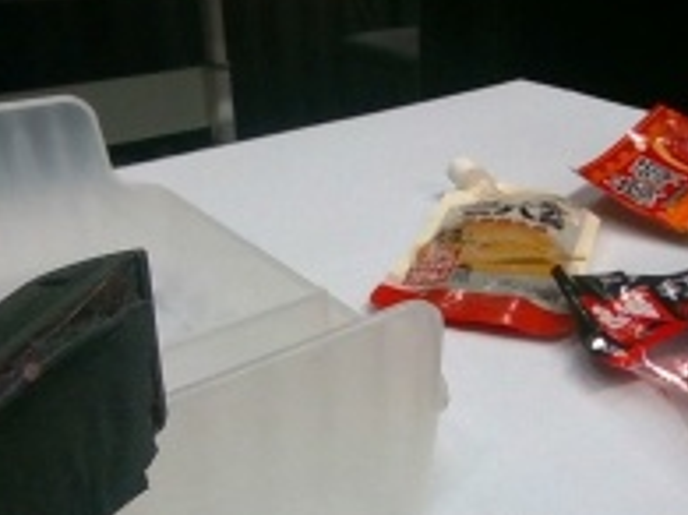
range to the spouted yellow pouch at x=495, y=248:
0.372 m
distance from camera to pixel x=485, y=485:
0.246 m
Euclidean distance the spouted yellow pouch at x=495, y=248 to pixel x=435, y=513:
0.167 m
